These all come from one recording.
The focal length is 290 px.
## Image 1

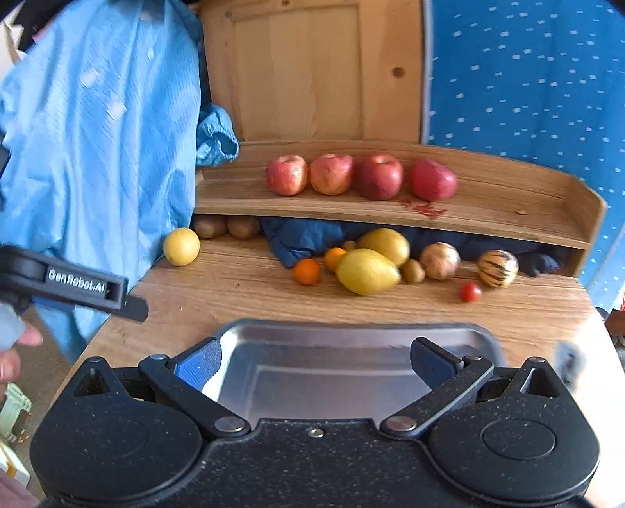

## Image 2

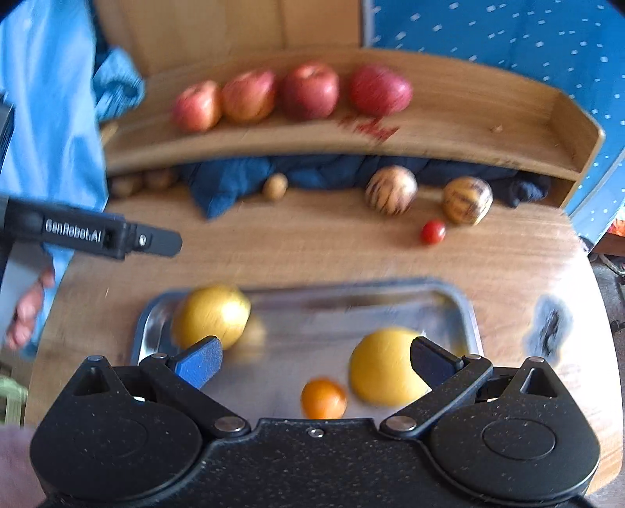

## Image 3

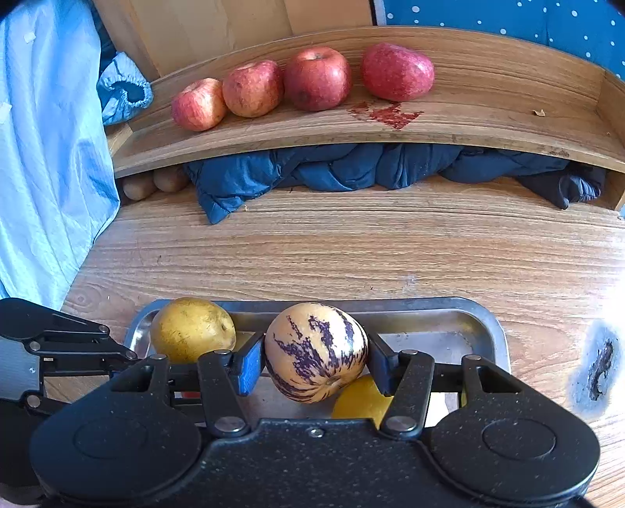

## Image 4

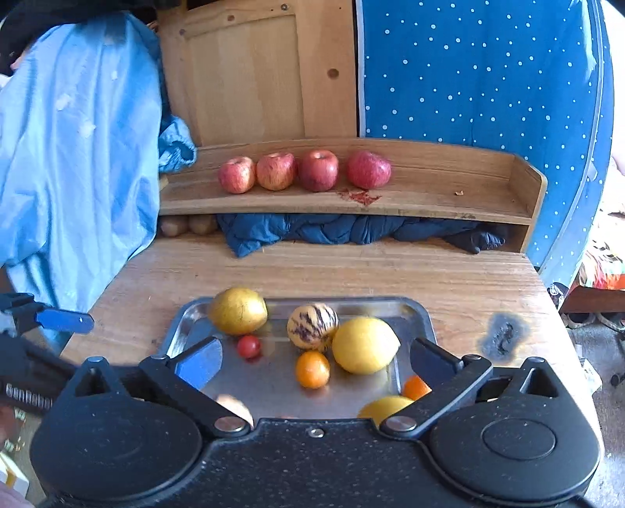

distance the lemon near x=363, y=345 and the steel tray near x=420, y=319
Around 10 centimetres
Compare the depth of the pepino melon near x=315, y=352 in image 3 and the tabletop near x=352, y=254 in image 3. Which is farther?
The tabletop
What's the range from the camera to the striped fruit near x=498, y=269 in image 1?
Around 32 centimetres
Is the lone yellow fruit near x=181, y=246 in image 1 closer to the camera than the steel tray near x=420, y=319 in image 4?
No
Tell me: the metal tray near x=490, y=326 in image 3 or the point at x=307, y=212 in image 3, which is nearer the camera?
The metal tray near x=490, y=326 in image 3
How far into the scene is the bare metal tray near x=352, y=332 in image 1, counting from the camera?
Around 30 centimetres
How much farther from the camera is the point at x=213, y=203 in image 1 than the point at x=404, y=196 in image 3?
17 centimetres
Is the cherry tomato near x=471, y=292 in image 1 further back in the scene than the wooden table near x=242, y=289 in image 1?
No
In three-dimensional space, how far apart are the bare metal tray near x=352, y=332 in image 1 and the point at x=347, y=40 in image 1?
Around 40 centimetres
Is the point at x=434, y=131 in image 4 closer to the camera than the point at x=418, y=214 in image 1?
No
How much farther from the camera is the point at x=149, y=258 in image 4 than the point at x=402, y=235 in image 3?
22 centimetres
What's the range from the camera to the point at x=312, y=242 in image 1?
Around 41 centimetres
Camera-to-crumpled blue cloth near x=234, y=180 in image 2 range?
Around 31 centimetres
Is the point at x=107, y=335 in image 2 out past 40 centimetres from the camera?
No
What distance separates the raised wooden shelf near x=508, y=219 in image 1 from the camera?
Around 35 centimetres
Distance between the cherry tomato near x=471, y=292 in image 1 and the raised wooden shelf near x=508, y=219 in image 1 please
Around 14 centimetres
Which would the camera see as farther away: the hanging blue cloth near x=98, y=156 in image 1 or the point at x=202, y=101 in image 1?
The point at x=202, y=101 in image 1
